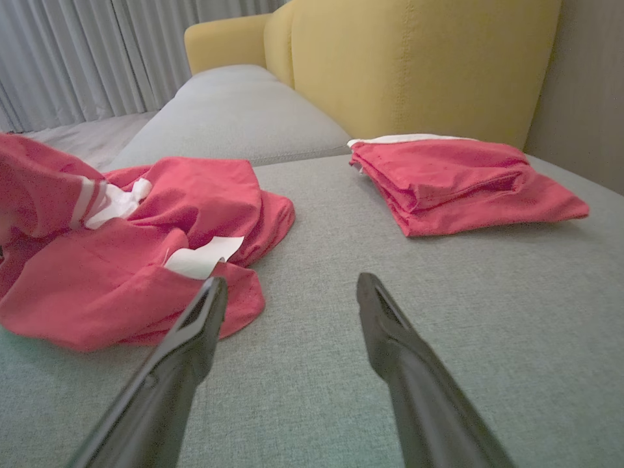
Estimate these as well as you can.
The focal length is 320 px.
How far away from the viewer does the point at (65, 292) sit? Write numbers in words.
eighteen centimetres
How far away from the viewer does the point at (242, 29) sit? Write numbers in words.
two hundred forty-three centimetres
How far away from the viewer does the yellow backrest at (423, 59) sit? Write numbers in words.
fifty-six centimetres
